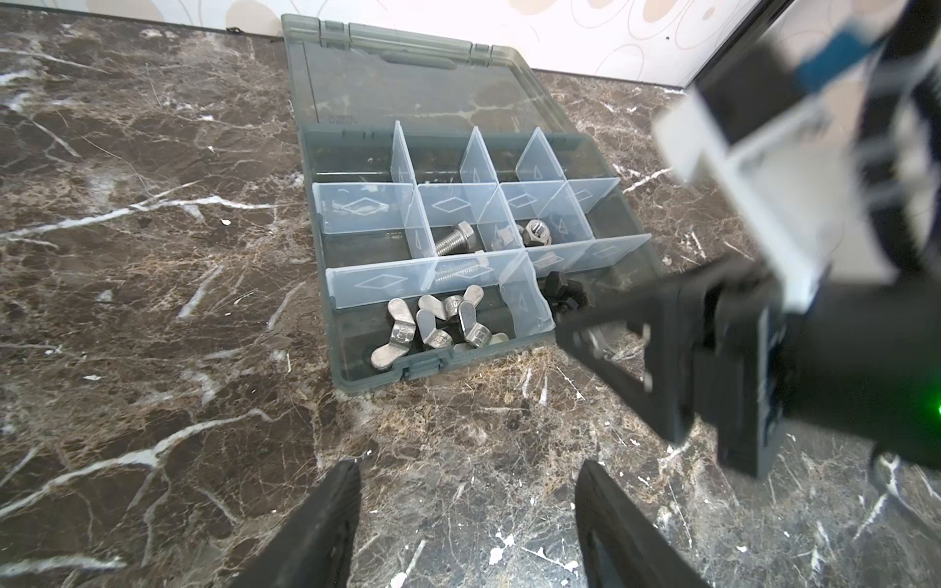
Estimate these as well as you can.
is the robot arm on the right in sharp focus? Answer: No, the dark arm on the right is blurry.
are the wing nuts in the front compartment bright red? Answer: No, they're silver metal.
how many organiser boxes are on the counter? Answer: There is one organiser box on the counter.
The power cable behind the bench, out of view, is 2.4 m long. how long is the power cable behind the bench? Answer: The power cable is 2.4 m long.
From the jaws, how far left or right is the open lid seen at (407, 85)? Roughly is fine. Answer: Roughly 3 inches left for the open lid seen at (407, 85).
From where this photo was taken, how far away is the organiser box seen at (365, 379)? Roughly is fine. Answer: Its depth is about 8 inches.
